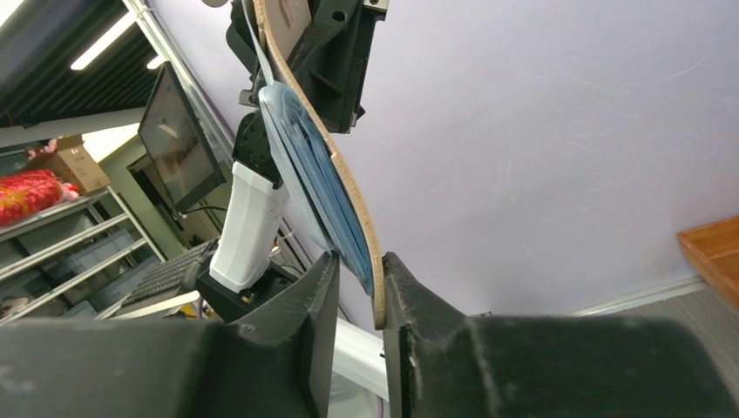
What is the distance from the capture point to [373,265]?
0.12 metres

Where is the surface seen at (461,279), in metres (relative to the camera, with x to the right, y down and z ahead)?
(0.192, 0.132, 0.751)

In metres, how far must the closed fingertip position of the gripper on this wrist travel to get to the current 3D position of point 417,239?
0.60

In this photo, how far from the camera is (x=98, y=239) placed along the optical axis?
363.1 cm

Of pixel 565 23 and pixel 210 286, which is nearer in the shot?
pixel 210 286

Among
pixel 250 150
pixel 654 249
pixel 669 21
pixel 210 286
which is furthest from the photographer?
pixel 654 249

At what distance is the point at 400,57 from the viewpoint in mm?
621

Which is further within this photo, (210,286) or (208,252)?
(208,252)

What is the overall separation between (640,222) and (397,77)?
1.557 ft

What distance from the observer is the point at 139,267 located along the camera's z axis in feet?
12.59

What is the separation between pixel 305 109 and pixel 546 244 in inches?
25.86

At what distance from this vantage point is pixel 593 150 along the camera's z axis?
1.983ft

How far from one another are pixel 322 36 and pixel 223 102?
0.58 meters

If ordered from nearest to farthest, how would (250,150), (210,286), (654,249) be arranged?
(250,150) → (210,286) → (654,249)

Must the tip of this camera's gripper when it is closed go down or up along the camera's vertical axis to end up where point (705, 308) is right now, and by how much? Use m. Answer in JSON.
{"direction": "down", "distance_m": 0.116}

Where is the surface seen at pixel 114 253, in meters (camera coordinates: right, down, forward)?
(-2.451, 0.394, 3.661)

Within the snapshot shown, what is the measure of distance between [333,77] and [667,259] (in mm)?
691

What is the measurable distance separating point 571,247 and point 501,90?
12.12 inches

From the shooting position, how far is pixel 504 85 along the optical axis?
0.60 metres

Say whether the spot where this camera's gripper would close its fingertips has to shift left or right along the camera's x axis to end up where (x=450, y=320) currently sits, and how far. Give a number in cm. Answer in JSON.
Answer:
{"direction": "right", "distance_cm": 2.1}

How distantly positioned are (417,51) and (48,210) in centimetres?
389.2

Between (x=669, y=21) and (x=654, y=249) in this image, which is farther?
(x=654, y=249)

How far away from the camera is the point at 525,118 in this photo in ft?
2.01

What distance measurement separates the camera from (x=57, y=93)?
3480 millimetres

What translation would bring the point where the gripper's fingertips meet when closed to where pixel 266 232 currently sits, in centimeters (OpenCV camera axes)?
(-10.8, 0.4, 27.4)

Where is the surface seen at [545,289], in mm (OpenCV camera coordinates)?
(343, 144, 714)

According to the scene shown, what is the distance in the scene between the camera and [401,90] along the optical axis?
64.1 centimetres
